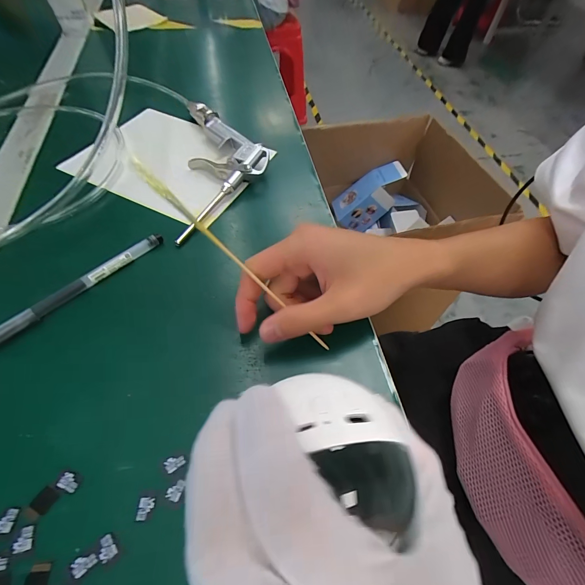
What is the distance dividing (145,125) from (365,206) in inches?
28.96

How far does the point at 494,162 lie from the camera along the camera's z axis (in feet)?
5.705

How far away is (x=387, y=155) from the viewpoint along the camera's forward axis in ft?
3.221

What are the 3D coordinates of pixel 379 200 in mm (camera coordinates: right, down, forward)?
(272, -286, 996)

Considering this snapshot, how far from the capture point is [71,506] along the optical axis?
0.179 metres

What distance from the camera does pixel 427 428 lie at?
1.234 ft

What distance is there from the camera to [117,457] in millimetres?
193

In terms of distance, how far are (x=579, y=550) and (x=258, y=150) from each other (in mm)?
459

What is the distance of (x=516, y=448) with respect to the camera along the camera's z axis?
29.4 cm

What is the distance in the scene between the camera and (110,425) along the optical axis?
201 mm

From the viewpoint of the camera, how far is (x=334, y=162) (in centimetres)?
96.2

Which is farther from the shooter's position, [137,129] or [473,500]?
[137,129]

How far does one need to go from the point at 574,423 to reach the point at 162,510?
0.950 feet

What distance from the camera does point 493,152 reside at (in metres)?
1.784

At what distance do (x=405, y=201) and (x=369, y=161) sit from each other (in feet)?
0.644

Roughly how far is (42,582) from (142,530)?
49 millimetres

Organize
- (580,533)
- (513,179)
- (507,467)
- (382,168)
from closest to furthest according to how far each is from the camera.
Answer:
(580,533)
(507,467)
(382,168)
(513,179)

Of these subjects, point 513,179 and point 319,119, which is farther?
point 319,119

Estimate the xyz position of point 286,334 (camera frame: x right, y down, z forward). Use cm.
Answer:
(-0.4, 2.9, 21.7)

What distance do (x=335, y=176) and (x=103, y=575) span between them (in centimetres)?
101.8

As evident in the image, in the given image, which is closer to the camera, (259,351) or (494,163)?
(259,351)

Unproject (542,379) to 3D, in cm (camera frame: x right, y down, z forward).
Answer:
(23.6, 8.3, 30.1)

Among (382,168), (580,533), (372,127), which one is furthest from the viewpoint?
(382,168)
